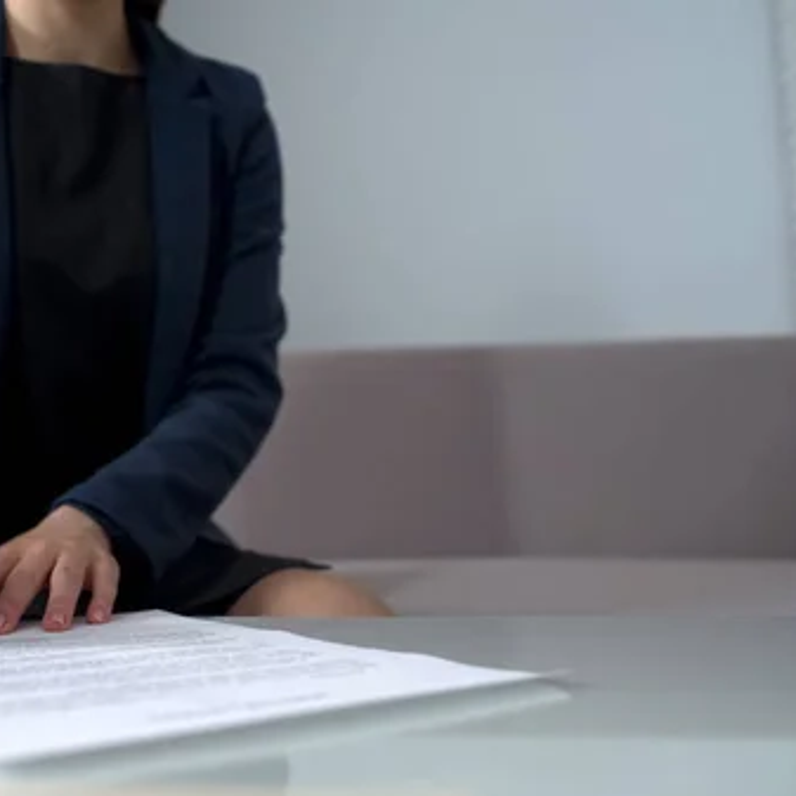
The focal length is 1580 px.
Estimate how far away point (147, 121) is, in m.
1.357
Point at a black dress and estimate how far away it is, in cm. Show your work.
Position in the image: (86, 324)
Edge pixels: (53, 64), (119, 608)
Apparent span = sqrt((119 - 53)^2 + (608 - 64)^2) = 548 px
Physical span ≈ 45.7 cm
Depth = focal length * physical span / apparent span = 1580 * 45.7 / 548 = 131.8 cm
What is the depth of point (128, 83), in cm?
138.0
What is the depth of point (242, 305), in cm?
135.3
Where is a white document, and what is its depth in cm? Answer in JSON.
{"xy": [126, 683], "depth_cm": 69.5}
